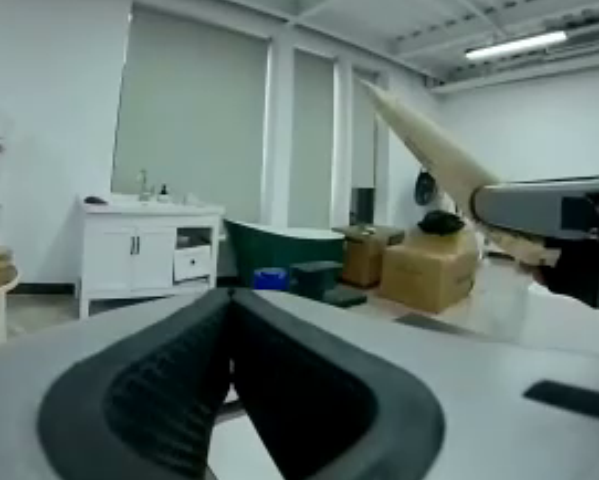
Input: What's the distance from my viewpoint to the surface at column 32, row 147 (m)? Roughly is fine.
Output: 2.0 m
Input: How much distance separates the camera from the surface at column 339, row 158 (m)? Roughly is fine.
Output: 4.1 m
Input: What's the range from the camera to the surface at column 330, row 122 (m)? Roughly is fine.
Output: 4.0 m
